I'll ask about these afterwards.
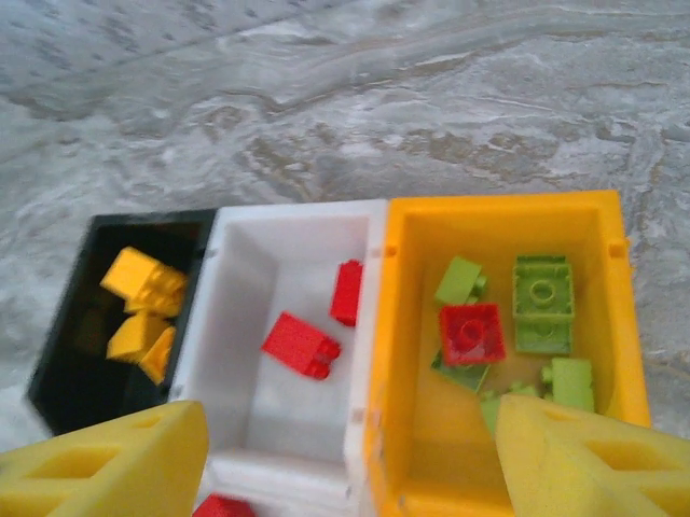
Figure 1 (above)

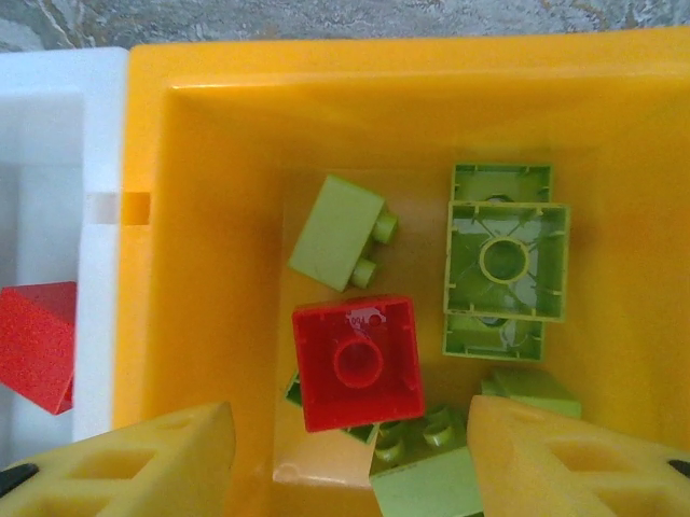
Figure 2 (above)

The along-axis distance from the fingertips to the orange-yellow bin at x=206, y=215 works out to 2.9 cm.
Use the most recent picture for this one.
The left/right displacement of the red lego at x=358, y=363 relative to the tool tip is 0.2 cm right.
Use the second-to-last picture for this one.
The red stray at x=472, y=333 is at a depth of 23.7 cm.
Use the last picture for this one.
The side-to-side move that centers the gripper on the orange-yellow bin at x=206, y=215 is 3.5 cm left.
